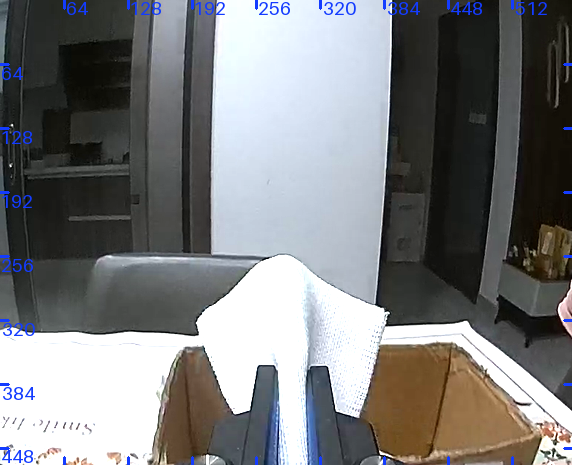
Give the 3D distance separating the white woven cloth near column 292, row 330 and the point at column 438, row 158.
11.9 ft
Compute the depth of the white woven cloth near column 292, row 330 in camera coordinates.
0.4 ft
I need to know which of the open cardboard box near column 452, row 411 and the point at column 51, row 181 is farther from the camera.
the point at column 51, row 181
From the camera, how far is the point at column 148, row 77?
5.2 ft
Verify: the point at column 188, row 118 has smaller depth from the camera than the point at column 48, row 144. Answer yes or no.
yes
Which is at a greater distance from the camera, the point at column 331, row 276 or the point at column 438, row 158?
the point at column 438, row 158
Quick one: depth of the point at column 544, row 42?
7.3 ft
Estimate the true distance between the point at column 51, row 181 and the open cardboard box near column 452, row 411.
11.4 ft
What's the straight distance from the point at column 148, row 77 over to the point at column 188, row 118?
1.0 ft
